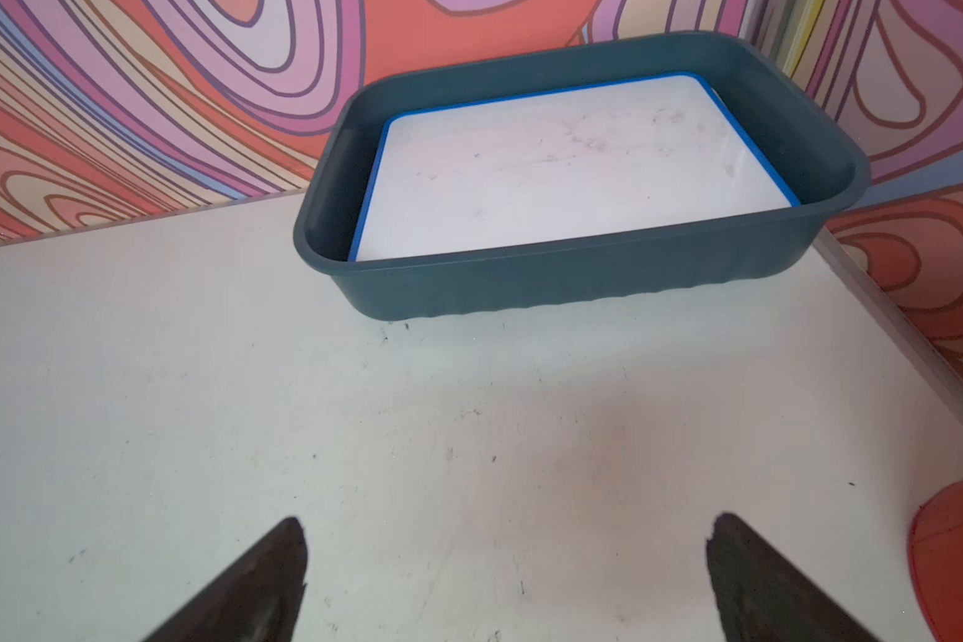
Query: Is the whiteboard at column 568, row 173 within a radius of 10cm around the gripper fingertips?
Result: no
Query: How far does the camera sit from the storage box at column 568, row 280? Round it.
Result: 26cm
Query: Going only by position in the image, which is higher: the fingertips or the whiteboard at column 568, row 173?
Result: the whiteboard at column 568, row 173
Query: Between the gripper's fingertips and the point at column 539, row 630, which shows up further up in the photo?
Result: the gripper's fingertips
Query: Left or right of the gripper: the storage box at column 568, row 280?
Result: right
